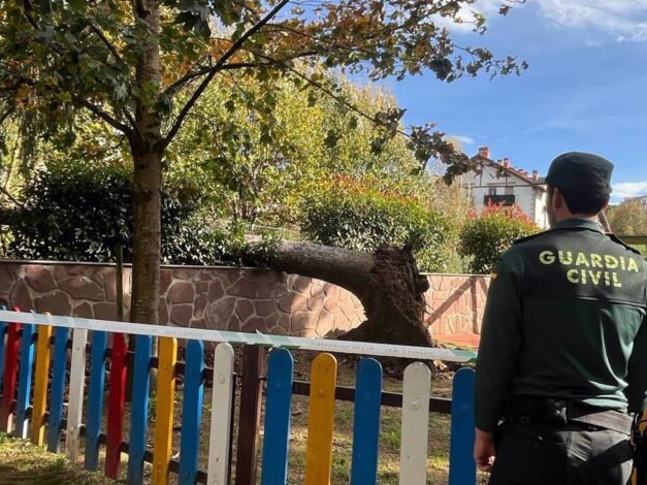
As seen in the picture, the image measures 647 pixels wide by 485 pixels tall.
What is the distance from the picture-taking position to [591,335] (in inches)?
66.3

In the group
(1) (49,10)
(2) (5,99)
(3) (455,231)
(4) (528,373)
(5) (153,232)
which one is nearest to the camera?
(4) (528,373)

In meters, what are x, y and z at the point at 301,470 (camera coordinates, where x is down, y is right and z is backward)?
(1.50, -0.14, -3.76)

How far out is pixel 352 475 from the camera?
253 cm

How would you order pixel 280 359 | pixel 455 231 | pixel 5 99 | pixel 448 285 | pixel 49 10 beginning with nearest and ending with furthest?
pixel 280 359 < pixel 49 10 < pixel 5 99 < pixel 448 285 < pixel 455 231

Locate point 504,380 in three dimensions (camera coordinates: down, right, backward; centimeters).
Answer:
(43, 56, -174)

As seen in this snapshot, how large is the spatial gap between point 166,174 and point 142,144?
207 inches

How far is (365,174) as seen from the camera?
21355 millimetres

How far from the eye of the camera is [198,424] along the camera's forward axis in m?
2.92

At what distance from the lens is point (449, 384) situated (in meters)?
6.40

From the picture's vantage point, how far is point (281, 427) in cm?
265

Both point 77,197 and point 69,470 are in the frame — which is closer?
point 69,470

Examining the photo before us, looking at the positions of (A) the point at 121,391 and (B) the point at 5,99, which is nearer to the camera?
(A) the point at 121,391

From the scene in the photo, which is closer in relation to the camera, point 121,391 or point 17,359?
point 121,391

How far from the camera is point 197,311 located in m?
7.59

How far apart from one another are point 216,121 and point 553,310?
587cm

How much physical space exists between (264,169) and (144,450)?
37.7 ft

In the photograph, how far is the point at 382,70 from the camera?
561 cm

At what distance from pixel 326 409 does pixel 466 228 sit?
40.8 feet

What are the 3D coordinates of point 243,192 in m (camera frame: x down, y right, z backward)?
(-0.59, -0.94, -6.72)

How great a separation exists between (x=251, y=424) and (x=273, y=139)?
427 centimetres

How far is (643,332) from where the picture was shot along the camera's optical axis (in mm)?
1830

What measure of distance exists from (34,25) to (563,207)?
3.65 m
